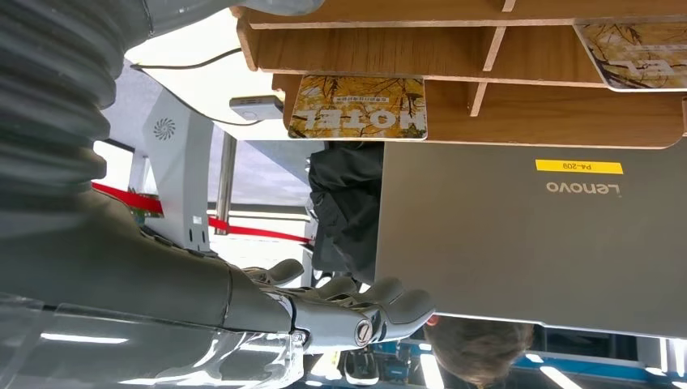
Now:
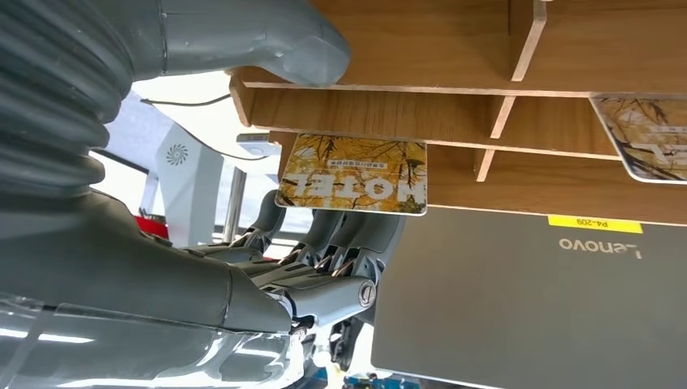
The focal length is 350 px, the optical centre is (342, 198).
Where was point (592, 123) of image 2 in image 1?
[576, 52]
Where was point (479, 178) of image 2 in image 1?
[472, 113]
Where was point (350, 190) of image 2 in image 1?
[356, 122]
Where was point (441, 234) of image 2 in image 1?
[435, 184]
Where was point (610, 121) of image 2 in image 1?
[591, 43]
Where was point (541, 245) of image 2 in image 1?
[529, 189]
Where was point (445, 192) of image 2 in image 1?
[441, 128]
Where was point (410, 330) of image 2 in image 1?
[409, 272]
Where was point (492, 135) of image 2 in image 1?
[485, 68]
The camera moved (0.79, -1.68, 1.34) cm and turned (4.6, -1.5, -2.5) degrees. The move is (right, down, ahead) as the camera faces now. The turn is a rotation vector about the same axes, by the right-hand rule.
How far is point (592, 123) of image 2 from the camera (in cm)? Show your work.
Match in image 1: (576, 52)
Lens distortion: small
Without the rotation = (576, 52) rotated by (-4.6, 1.5, 2.5) degrees = (588, 92)
Disparity in y = 92 - 123 = -31 px
Pixels from centre = 92 - 198 = -106 px
Depth = (focal length · move down - pixels from centre · move ahead) / disparity = (350 · (-1.68) - (-106) · 1.34) / (-31) = (-588 - (-142.04)) / (-31) = -445.96 / (-31) = 14.4 cm
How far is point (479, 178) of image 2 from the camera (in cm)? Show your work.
Match in image 1: (472, 113)
Lens distortion: small
Without the rotation = (472, 113) rotated by (-4.6, 1.5, 2.5) degrees = (483, 147)
Disparity in y = 147 - 178 = -31 px
Pixels from centre = 147 - 198 = -51 px
Depth = (focal length · move down - pixels from centre · move ahead) / disparity = (350 · (-1.68) - (-51) · 1.34) / (-31) = (-588 - (-68.34)) / (-31) = -519.66 / (-31) = 16.8 cm
